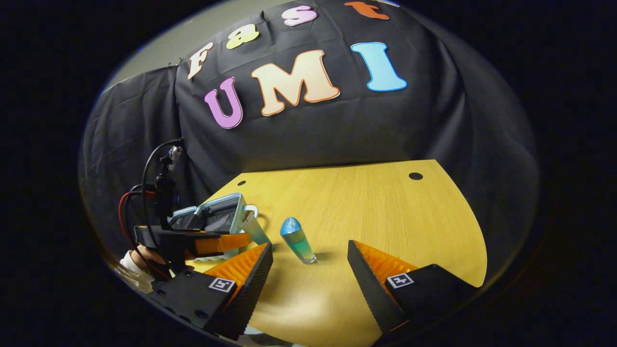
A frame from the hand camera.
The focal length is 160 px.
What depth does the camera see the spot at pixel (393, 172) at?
Around 56 cm
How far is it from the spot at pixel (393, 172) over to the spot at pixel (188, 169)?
Around 130 cm
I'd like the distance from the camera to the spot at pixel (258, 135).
Around 72 cm
